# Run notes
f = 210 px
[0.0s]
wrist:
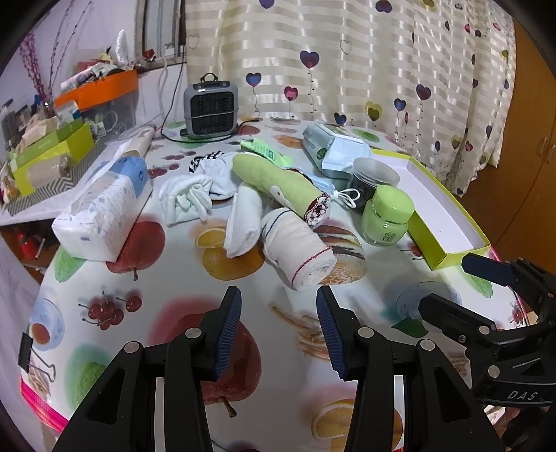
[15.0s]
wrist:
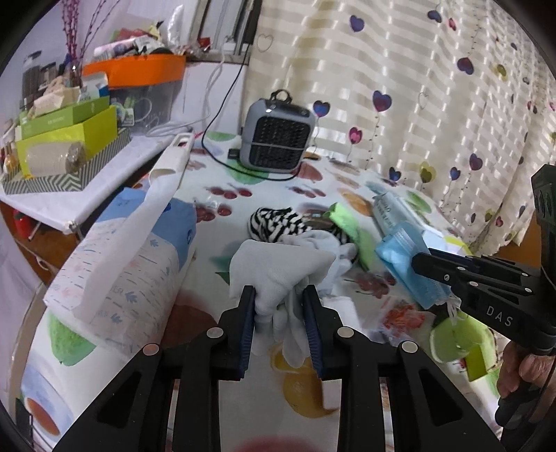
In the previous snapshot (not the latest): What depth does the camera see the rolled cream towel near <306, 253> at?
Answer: 0.171 m.
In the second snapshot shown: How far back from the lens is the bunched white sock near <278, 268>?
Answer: 0.108 m.
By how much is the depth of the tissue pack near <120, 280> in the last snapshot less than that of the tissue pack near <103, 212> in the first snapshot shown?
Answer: 0.063 m.
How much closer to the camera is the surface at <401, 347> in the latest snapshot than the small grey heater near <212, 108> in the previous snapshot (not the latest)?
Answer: 0.317 m.
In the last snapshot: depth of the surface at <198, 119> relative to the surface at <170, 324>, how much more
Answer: 0.383 m.
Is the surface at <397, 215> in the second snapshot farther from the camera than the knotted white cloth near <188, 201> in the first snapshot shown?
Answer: Yep.
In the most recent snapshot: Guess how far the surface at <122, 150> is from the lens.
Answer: 0.355 m.
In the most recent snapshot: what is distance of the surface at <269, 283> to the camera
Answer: 0.103 m.
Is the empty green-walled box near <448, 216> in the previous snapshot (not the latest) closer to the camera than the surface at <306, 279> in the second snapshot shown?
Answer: Nope.
